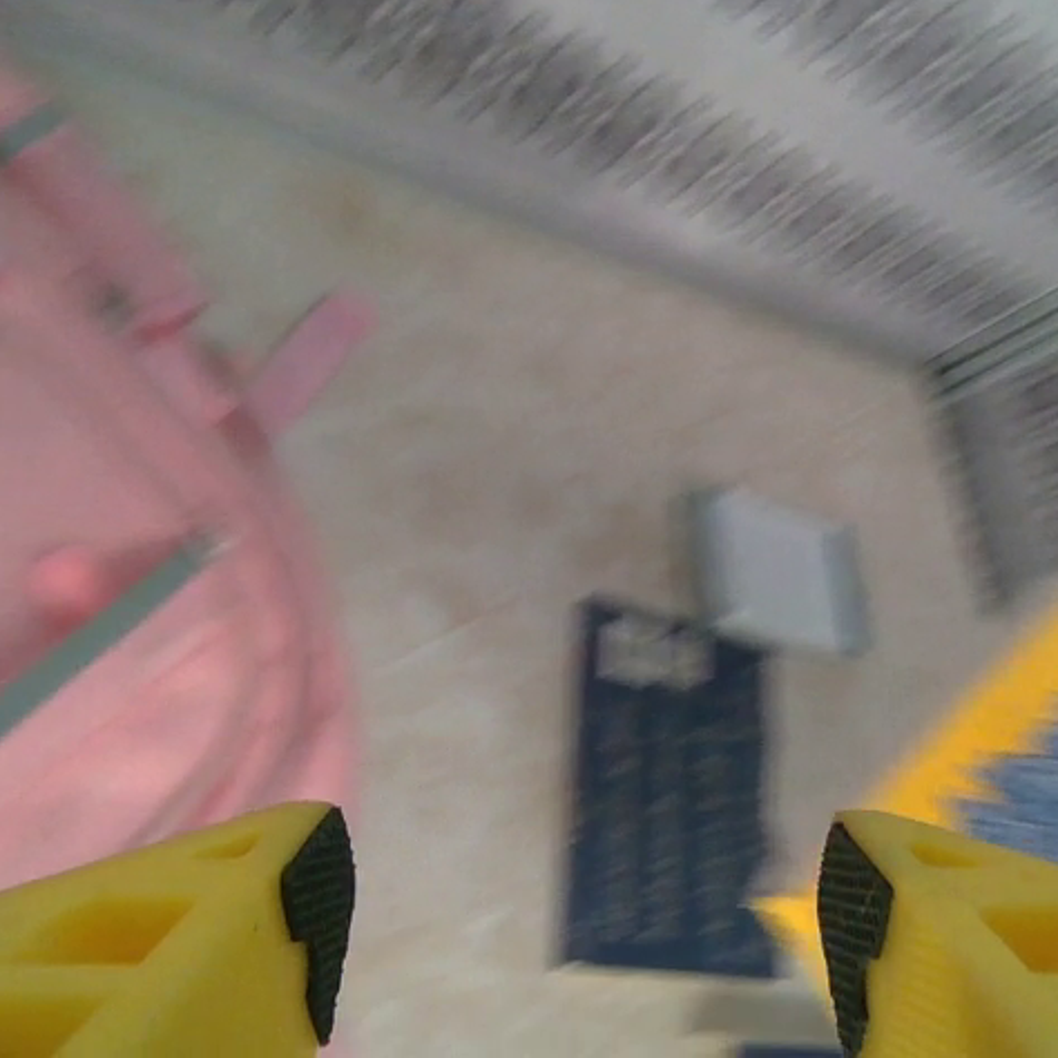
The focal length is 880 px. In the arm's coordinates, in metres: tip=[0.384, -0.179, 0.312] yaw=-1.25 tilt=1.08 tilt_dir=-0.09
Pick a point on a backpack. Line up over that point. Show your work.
Backpack: at (59, 632)
Where the gripper would land: (76, 941)
Offset right in the image ≈ -0.041 m
Offset up in the image ≈ 0.070 m
Image right, in the arm's axes = (cos(yaw), sin(yaw)) = (cos(-1.25), sin(-1.25)) = (0.315, -0.949)
Image up, in the arm's axes = (-sin(yaw), cos(yaw)) = (0.949, 0.315)
Move = offset right × image right + offset up × image up = -0.041 × (0.315, -0.949) + 0.070 × (0.949, 0.315) = (0.054, 0.061) m
Goal = tip + move = (0.384, -0.179) + (0.054, 0.061) = (0.438, -0.118) m
Distance to move = √(0.054² + 0.061²) = 0.081 m
Already lined up (within 0.02 m)? 0.081 ≥ 0.02, so no
